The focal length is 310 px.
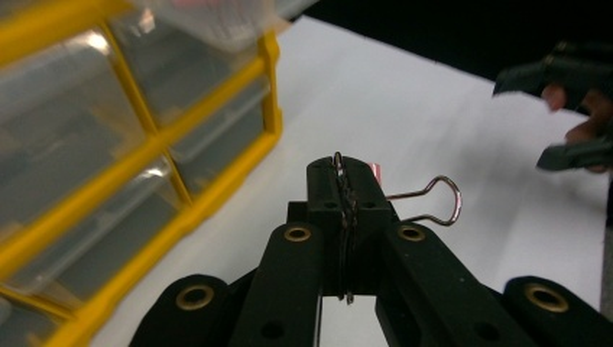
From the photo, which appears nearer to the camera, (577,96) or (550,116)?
(577,96)

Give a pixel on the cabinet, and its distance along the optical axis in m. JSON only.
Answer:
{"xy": [217, 188], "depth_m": 0.313}

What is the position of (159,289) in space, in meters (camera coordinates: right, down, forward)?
(-0.129, 0.102, 0.274)

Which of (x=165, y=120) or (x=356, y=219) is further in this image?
(x=165, y=120)

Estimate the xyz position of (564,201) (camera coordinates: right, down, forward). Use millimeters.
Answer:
(292, 31, 352)

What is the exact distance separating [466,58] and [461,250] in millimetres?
1195

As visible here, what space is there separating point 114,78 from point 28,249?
0.108 m

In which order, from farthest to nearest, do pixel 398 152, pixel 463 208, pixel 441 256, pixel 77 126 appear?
pixel 398 152 > pixel 463 208 > pixel 77 126 > pixel 441 256

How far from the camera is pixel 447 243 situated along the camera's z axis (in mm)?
315

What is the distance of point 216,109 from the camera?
0.259 metres

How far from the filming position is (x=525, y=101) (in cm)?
45.3

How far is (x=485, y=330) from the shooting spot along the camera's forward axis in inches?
1.96

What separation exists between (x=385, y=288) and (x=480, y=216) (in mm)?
308

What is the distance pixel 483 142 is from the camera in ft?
1.313

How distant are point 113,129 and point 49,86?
46 mm

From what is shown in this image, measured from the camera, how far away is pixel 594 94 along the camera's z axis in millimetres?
275

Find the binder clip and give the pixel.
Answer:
(373,172)

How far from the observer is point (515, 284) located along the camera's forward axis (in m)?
0.060

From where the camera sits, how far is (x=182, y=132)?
23.9 cm
